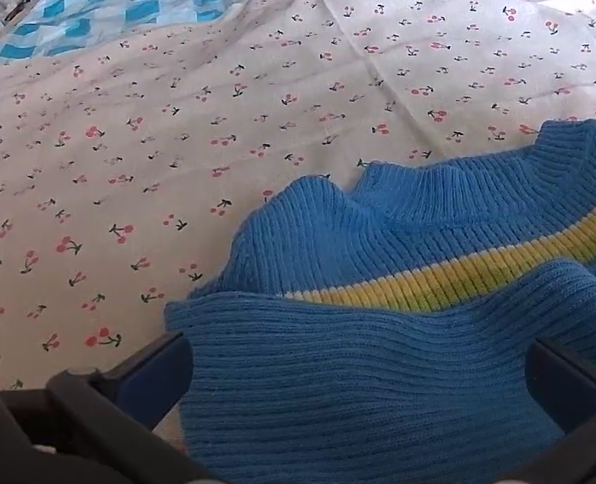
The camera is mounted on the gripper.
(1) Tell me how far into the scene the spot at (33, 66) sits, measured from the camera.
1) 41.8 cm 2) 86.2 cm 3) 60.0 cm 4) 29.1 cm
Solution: 3
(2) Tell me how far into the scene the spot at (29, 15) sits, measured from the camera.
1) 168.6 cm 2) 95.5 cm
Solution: 2
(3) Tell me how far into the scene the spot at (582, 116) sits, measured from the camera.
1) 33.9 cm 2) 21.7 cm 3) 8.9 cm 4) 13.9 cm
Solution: 1
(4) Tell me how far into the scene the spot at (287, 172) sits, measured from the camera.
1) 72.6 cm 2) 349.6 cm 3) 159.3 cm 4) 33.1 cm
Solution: 4
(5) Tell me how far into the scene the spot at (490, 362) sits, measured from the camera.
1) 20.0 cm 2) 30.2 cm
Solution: 1
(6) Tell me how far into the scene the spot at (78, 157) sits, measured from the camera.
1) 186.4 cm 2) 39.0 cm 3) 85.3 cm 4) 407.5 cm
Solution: 2
